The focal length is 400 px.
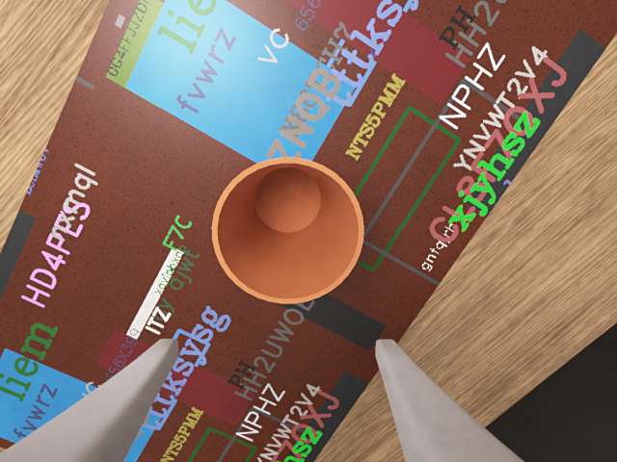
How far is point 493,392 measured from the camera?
0.385m

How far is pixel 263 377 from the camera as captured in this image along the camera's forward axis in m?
0.364

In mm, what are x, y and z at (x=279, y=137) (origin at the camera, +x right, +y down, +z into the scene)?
(-23, -73, 309)

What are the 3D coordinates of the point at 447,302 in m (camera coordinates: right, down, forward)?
(0.126, 0.065, 0.358)

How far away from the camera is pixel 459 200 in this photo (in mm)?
331

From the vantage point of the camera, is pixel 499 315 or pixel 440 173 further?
pixel 499 315

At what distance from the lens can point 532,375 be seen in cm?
38.3

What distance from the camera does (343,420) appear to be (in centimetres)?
38.4

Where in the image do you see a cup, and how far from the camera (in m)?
(287,230), 0.325 m

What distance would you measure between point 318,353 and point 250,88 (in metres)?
0.234

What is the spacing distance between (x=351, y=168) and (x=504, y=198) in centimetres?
13.4

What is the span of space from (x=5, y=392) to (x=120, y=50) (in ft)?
1.027

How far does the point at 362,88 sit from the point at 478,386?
298 millimetres

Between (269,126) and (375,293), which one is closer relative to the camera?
(269,126)

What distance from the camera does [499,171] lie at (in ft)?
1.070

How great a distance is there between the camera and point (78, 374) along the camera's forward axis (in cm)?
35.3

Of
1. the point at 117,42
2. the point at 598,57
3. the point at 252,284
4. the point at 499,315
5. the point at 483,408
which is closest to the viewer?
the point at 252,284

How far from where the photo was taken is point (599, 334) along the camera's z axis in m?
0.375
